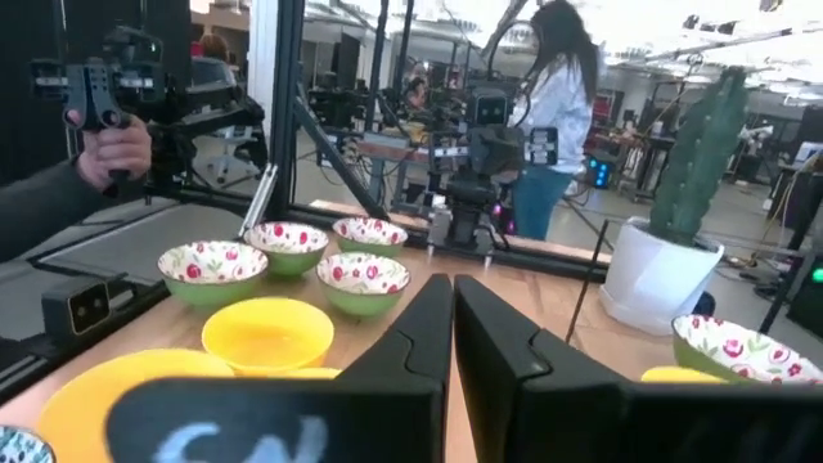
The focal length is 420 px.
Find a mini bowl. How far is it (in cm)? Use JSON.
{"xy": [369, 236], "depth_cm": 62.2}
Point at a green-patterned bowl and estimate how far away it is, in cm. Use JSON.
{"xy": [212, 270], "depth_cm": 47.4}
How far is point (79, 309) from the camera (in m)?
0.355
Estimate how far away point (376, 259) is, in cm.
53.0
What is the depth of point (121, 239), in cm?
204.2
